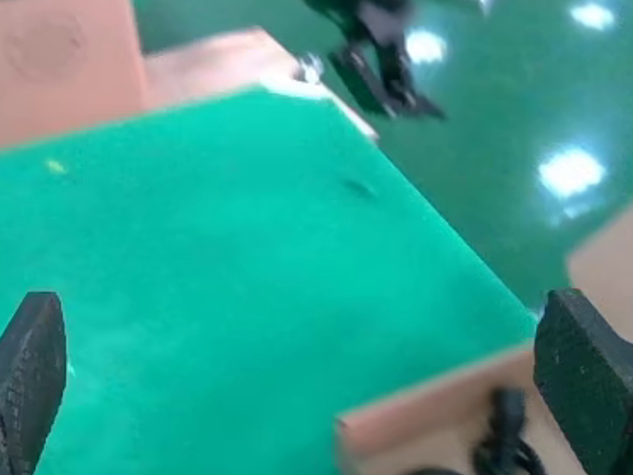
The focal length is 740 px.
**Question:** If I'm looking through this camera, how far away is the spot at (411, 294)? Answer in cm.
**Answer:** about 57.0 cm

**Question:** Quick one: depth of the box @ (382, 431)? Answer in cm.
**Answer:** about 44.6 cm

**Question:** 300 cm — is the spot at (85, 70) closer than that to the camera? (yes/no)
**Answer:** yes

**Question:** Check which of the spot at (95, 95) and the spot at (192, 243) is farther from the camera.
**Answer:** the spot at (95, 95)

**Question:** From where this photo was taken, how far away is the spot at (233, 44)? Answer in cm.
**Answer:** about 185.3 cm

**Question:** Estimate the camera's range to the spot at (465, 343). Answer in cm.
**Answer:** about 53.8 cm

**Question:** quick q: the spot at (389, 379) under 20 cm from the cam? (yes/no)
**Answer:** no

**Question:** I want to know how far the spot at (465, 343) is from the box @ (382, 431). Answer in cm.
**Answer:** about 12.1 cm

